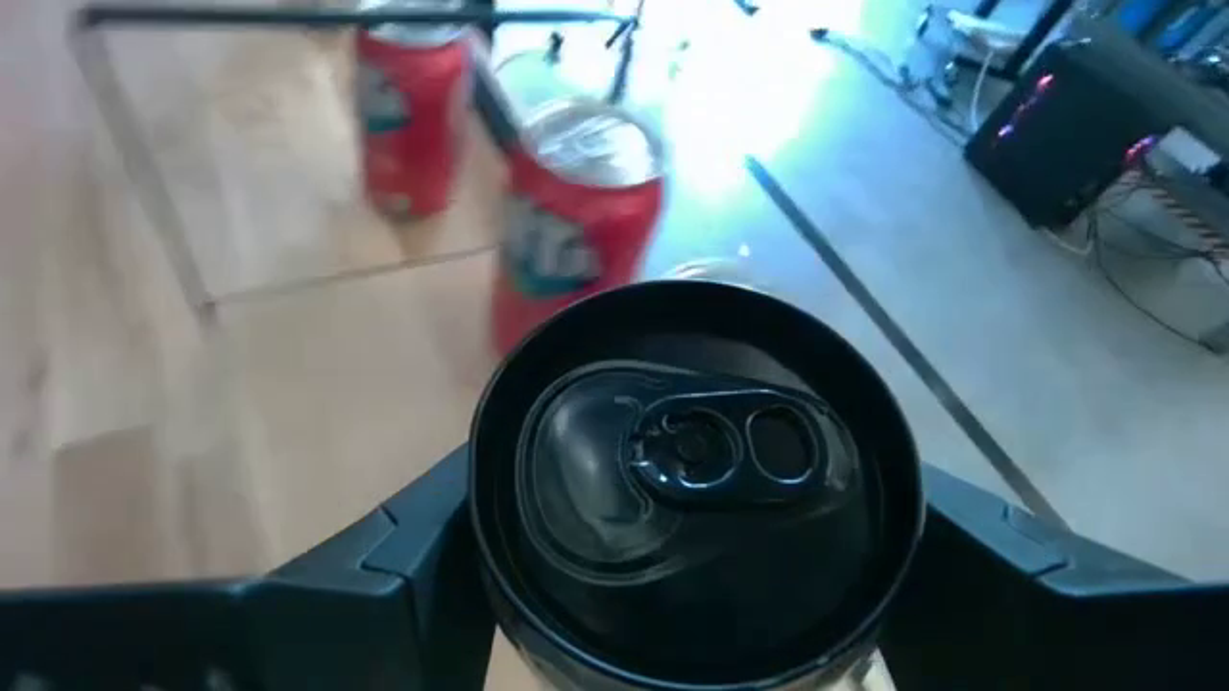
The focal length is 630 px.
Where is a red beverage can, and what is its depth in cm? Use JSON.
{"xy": [411, 56], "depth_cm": 33.0}
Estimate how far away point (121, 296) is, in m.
0.332
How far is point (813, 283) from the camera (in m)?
1.891
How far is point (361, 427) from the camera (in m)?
0.279
